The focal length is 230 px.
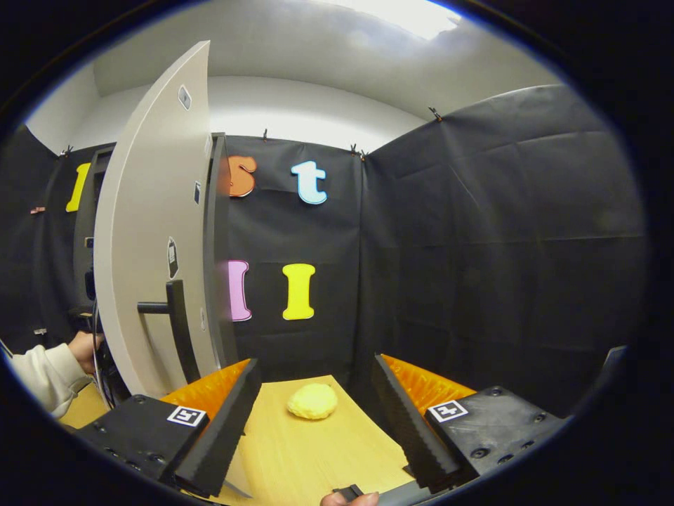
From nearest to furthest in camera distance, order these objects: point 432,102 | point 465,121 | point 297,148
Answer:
point 465,121 → point 297,148 → point 432,102

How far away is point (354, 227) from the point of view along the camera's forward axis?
3.569ft

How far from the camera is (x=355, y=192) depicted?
1107 mm

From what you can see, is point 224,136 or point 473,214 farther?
point 473,214

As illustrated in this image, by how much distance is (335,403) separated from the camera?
0.54 meters

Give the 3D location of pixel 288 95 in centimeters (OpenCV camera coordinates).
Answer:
(-27.2, -116.9, 110.4)

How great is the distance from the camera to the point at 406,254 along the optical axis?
0.82 m

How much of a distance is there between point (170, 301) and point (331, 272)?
927 millimetres

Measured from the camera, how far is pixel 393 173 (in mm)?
893

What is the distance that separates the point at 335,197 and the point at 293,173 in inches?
9.30

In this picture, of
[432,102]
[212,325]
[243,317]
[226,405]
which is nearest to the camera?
[226,405]

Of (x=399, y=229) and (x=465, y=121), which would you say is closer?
(x=465, y=121)

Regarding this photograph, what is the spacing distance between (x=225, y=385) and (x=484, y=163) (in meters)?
0.75

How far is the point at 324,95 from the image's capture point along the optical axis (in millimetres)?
1230

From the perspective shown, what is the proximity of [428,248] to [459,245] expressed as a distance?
0.13m

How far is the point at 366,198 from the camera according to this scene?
1.08 m

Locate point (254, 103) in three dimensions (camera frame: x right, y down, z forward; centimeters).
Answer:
(-45.0, -100.8, 98.8)

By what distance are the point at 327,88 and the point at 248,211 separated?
4.357 ft

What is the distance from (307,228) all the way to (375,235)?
1.012 feet

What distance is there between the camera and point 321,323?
3.271ft

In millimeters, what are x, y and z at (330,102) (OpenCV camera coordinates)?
(-9, -1172, 1226)

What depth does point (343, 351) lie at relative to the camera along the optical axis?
3.415 ft

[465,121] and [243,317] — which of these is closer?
[465,121]
